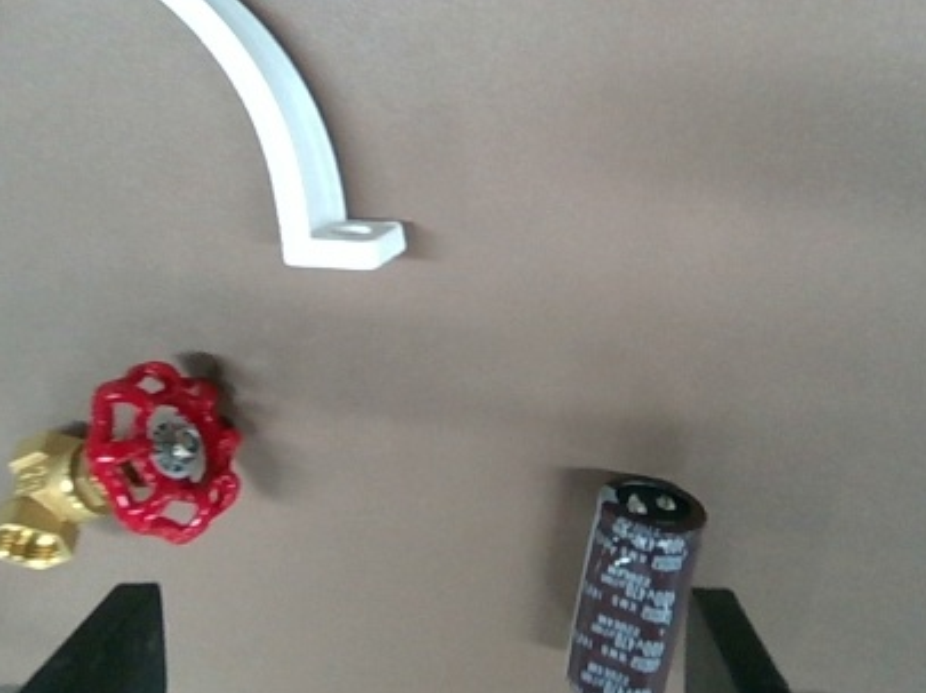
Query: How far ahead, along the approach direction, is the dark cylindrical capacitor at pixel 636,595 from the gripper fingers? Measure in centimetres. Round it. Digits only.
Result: 7
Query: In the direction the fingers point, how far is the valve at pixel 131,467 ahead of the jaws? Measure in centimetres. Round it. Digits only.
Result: 7
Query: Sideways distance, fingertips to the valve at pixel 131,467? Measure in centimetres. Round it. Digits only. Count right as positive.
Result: -8
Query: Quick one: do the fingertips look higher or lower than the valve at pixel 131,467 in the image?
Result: lower
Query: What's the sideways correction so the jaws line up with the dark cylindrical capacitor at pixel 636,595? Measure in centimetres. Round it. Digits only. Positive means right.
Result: 5
